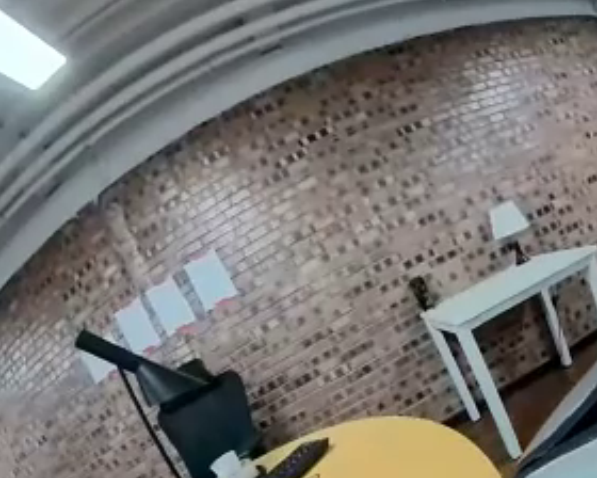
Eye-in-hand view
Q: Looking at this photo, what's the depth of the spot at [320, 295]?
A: 1.87m
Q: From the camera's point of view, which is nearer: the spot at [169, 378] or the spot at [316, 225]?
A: The spot at [169, 378]
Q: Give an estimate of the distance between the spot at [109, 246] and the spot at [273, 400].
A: 1.44m
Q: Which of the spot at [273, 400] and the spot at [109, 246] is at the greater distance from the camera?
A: The spot at [109, 246]
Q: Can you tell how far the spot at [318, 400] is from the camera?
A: 1.76m
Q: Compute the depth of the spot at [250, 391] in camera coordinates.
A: 1.83m
